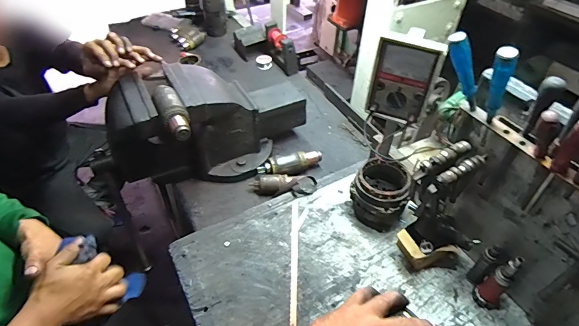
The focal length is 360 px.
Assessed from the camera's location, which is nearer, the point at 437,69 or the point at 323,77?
the point at 437,69

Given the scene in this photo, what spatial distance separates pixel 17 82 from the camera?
3.546 ft

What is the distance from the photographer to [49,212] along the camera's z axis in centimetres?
139.1

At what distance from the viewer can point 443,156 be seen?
0.678 metres

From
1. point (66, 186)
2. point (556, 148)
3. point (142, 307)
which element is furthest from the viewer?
point (142, 307)

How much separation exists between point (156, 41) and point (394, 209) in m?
1.272

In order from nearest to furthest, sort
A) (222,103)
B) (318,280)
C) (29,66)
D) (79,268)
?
(79,268)
(318,280)
(222,103)
(29,66)

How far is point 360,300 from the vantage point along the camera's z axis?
448mm

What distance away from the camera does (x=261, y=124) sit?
38.98 inches

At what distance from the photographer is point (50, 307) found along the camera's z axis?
0.536m

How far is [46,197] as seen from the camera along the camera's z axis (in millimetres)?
1357

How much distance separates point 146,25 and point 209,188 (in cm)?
94.0

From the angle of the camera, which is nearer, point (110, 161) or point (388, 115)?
point (388, 115)

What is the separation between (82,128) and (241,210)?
0.918 metres

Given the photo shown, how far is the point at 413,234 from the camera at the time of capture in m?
0.784

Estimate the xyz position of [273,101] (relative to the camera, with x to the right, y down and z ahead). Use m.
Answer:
(-0.046, -0.171, 1.019)

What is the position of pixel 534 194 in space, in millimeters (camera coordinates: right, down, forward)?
(398, 50, 593)

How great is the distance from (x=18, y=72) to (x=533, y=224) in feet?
4.414

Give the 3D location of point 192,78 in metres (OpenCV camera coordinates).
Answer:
(-0.243, -0.211, 0.909)

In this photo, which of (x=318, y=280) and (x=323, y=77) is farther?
(x=323, y=77)

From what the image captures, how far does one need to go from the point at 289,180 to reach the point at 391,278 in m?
0.349

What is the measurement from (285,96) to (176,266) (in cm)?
53.1

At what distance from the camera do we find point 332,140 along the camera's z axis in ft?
3.798
